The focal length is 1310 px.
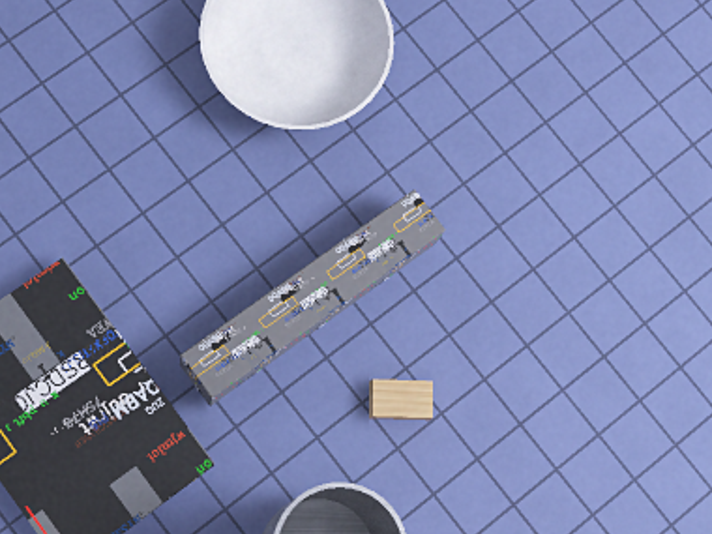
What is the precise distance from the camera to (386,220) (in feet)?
2.967

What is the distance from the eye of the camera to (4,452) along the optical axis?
2.804 feet

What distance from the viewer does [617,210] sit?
0.975 metres

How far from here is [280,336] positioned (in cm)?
87.5

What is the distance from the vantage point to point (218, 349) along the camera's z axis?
2.843ft

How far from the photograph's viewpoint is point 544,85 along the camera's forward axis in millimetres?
991

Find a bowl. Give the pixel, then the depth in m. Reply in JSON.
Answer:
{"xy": [296, 38], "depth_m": 0.967}

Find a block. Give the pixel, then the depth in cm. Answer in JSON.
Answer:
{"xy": [400, 400], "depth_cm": 90.5}

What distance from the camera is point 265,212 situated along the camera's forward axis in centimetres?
93.7

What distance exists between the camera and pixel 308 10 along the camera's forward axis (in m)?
0.974
